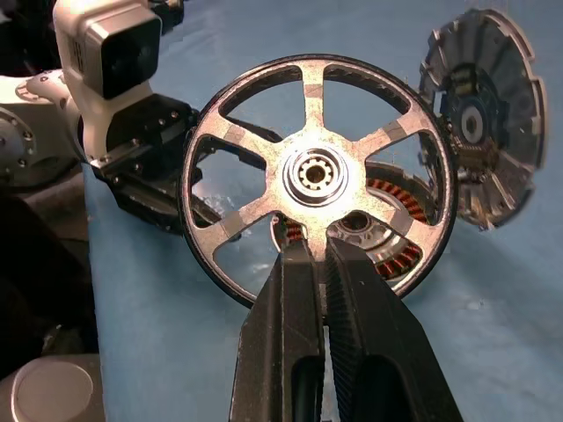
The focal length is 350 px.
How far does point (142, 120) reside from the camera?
202 mm

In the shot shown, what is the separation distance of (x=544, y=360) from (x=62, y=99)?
0.311m

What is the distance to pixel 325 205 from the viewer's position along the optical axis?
10.1 centimetres

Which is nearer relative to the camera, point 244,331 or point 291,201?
point 244,331

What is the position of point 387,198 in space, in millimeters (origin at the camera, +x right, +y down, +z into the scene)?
(65, -8, 204)

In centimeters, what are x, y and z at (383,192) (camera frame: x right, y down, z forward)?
(6.4, -1.1, 20.8)

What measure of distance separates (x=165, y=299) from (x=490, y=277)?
191 millimetres

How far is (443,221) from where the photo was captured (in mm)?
101

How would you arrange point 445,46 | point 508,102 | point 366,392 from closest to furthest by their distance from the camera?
point 366,392, point 508,102, point 445,46

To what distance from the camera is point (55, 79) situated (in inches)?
9.16

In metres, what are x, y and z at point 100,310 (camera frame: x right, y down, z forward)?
(-0.117, 0.066, 0.230)

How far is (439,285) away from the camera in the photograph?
19.2 centimetres

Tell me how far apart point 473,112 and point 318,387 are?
0.140 m

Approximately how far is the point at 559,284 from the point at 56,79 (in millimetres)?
327

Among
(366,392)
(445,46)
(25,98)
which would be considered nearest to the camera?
(366,392)

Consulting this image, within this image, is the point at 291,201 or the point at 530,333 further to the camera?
the point at 530,333

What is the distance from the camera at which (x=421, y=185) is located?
0.664 ft

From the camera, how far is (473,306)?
0.592ft

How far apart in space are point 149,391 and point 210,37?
501 millimetres

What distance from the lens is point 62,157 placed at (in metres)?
0.266

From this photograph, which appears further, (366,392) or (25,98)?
(25,98)

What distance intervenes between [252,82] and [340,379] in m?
0.086

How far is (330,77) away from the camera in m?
0.112
